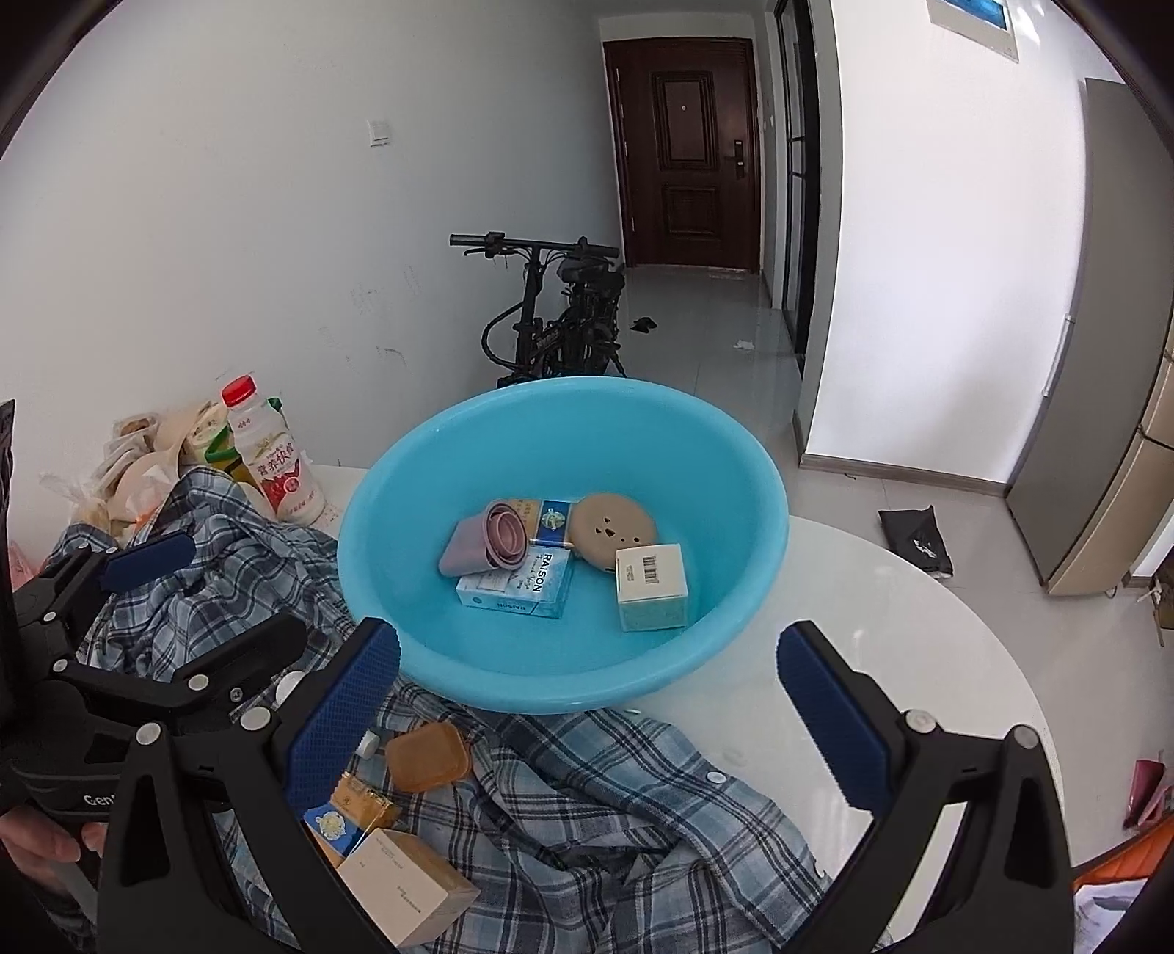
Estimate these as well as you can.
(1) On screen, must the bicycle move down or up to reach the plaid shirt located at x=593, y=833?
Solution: down
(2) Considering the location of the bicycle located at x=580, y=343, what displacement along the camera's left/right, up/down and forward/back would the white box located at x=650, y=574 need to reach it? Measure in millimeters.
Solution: left by 63, up by 649, forward by 1392
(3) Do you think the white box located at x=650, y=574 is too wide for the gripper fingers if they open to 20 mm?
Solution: yes
